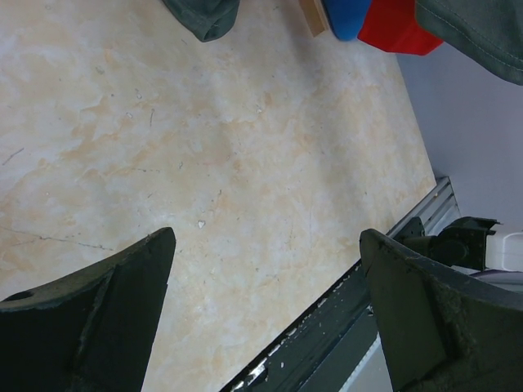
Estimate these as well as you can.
Compute the lateral displacement of the red garment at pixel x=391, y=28 from the center of the fingertips. Round it. Reply in plain English.
For the red garment: 11cm to the right.
What is the projected distance from the fingertips to the red garment along the approach direction? Round it. Reply in plain English.
Something like 22cm.
